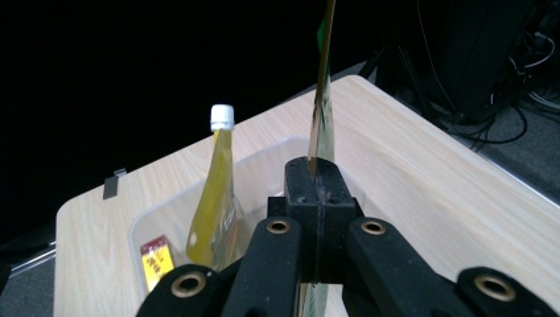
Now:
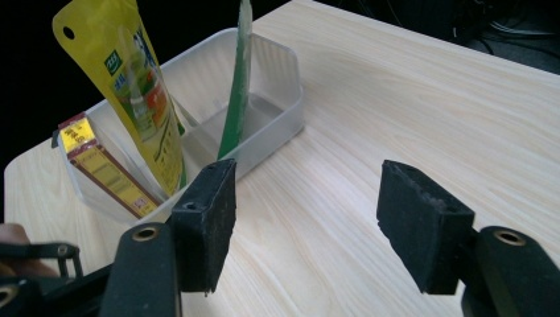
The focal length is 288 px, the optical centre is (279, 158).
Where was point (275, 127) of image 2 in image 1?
hidden
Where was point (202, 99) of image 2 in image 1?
[258, 191]
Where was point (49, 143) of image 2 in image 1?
[100, 192]
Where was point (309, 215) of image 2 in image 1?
out of view
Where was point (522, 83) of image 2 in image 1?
out of view
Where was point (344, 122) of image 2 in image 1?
hidden
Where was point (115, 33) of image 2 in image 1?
[221, 203]
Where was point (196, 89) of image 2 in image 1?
[254, 183]
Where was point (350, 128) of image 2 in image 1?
hidden
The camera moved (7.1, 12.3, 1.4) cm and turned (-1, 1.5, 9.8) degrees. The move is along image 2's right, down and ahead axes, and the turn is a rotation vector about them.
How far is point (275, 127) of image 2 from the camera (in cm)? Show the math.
Same point in image 1: hidden, so can't triangulate
Estimated depth ≈ 30.1 cm
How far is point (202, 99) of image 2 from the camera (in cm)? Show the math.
Same point in image 1: (258, 191)
Lens distortion: small
With the camera's turn undone = (258, 191) rotated by (1, -1.5, -9.8) degrees = (256, 190)
Disparity in y = 190 - 99 = 91 px
Pixels from centre = 190 - 158 = 32 px
Depth = (focal length · move down - pixels from centre · move ahead) / disparity = (288 · 12.3 - 32 · 1.4) / 91 = (3542.4 - 44.8) / 91 = 3497.6 / 91 = 38.4 cm
